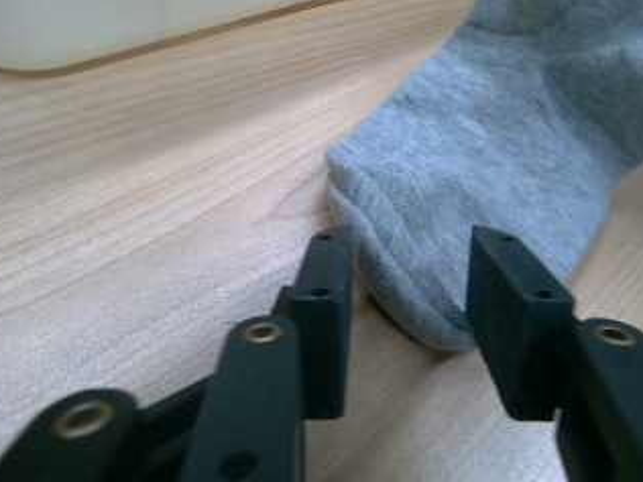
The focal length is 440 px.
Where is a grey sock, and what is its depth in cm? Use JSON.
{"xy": [570, 82], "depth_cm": 14.7}
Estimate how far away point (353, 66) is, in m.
0.170
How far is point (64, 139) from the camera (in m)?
0.124
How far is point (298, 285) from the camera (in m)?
0.075
